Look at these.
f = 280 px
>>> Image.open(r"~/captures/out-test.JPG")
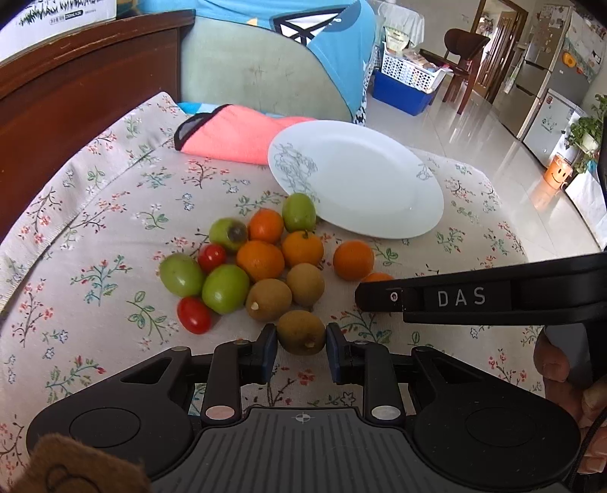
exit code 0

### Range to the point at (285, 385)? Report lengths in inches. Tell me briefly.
Estimated at 6.4 inches.

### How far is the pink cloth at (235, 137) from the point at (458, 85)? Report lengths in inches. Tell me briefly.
It's about 106.1 inches.

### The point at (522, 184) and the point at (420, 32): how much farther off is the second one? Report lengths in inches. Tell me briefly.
Something like 9.7 inches.

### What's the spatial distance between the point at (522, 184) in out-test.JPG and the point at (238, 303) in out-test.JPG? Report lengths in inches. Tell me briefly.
It's about 77.0 inches.

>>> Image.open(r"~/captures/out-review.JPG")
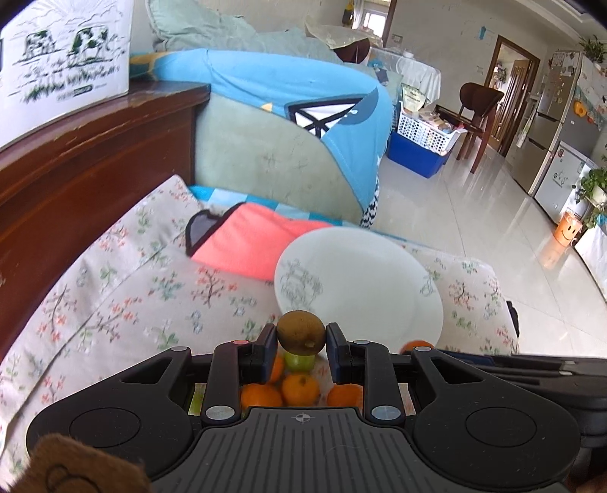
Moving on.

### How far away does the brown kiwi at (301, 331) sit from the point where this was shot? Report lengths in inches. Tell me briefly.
Somewhere near 5.5 inches.

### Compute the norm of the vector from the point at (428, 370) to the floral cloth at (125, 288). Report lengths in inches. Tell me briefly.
Roughly 12.3 inches.

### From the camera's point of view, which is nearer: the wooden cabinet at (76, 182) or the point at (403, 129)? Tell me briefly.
the wooden cabinet at (76, 182)

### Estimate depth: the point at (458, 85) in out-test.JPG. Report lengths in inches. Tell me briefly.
Depth: 77.1 inches.

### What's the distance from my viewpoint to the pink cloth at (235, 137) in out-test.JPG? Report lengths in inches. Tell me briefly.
Its depth is about 11.6 inches.

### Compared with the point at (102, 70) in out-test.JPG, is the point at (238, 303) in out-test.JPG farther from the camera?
nope

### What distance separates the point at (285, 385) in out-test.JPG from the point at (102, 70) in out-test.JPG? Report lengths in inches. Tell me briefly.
roughly 15.1 inches

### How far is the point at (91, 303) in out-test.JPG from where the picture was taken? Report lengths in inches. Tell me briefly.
About 6.5 inches from the camera.

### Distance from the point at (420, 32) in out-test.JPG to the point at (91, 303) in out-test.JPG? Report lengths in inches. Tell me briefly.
Roughly 105.2 inches.

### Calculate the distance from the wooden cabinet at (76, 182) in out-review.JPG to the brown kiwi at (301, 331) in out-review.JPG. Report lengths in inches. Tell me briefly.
Somewhere around 11.1 inches.

